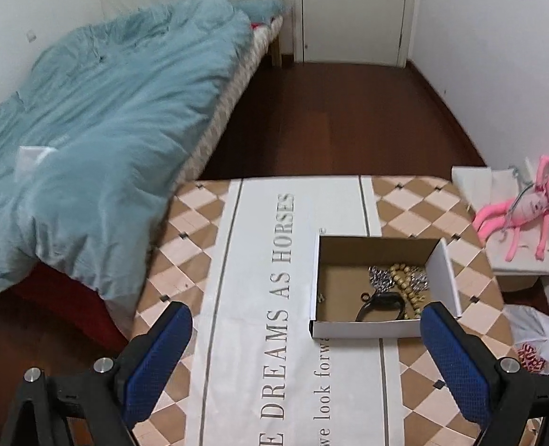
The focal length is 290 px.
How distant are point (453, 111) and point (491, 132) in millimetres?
441

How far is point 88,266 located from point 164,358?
1.213 feet

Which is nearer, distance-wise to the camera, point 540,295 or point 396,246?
point 396,246

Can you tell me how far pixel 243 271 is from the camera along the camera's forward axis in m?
0.436

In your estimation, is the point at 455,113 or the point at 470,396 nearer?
the point at 470,396

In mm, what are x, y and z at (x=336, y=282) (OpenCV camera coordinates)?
(89, 86, 407)

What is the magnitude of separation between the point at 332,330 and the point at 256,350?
107 mm

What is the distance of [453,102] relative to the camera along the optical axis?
1.355 metres

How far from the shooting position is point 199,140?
0.666 m

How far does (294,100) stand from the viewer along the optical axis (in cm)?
168.6

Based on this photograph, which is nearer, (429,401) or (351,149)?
(429,401)

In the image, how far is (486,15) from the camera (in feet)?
2.627

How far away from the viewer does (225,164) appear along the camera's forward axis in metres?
1.323

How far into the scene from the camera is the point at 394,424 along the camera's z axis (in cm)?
27.0

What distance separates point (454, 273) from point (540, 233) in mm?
620

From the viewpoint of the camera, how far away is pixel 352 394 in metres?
0.305

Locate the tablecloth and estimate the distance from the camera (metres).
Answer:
(255, 278), 0.428 metres

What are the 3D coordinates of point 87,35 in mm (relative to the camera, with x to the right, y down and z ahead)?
(-1278, -1216, 1321)
